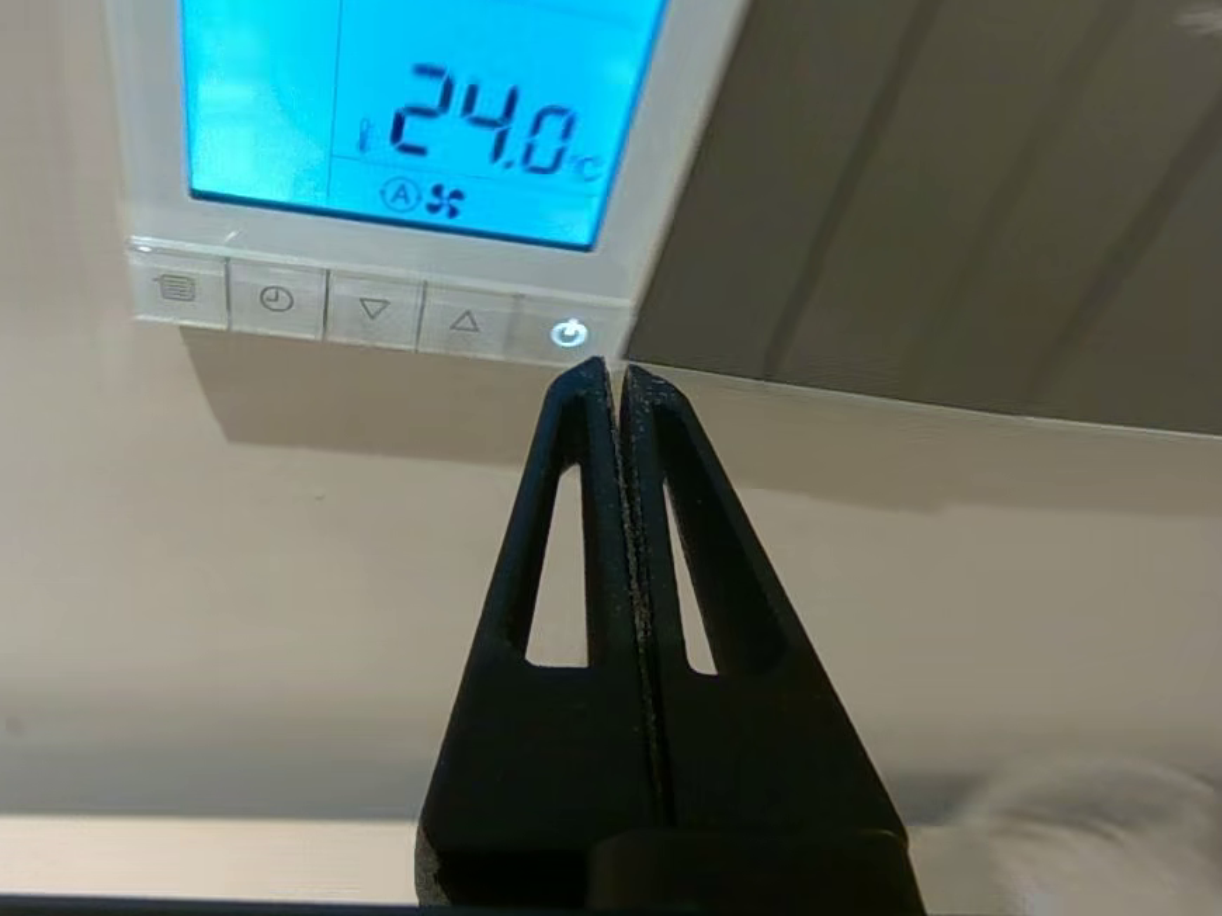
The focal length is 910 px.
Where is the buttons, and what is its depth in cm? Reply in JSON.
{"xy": [375, 308], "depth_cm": 15.6}
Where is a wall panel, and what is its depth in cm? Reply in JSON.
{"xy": [465, 111], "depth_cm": 13.5}
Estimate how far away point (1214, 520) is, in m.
0.243
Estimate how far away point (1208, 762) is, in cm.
34.6
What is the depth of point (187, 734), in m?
0.277
